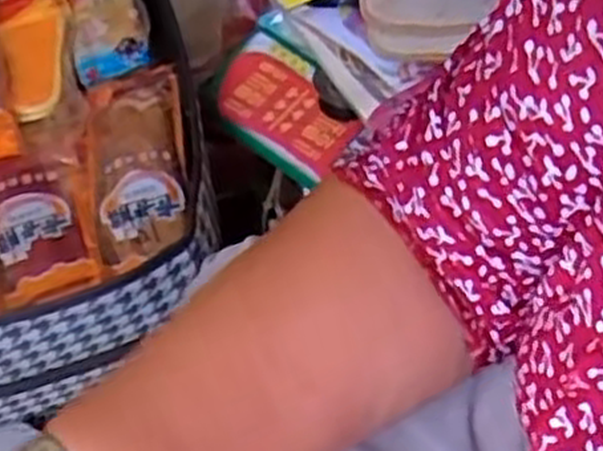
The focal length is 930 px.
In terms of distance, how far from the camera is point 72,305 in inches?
25.63

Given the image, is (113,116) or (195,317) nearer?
(195,317)

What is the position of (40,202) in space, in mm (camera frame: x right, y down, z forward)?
(-207, -18, 741)

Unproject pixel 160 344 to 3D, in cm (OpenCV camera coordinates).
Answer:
(-5.3, 4.5, 35.2)

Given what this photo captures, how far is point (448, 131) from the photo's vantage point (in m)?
0.345

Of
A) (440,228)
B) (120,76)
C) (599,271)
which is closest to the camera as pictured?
(599,271)

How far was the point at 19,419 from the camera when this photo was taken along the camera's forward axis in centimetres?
79.6

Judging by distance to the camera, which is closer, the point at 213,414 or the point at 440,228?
the point at 213,414

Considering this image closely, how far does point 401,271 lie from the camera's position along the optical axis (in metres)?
0.371

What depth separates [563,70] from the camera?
0.943 ft

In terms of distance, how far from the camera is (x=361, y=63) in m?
0.738

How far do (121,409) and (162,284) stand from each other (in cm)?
35.4

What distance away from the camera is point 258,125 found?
76.9 cm

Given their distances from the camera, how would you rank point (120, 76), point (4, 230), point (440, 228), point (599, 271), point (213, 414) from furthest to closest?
point (120, 76)
point (4, 230)
point (440, 228)
point (213, 414)
point (599, 271)

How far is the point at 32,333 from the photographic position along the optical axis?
0.664m

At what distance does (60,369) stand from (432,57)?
14.62 inches

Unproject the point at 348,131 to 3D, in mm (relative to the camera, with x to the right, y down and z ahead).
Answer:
(38, -75, 746)

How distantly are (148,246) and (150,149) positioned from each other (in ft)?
0.312

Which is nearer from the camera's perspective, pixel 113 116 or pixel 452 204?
pixel 452 204

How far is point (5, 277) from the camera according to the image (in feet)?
2.363

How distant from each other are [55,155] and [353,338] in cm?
47.9

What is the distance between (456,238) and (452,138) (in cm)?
3.9

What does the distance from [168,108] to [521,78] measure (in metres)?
0.524
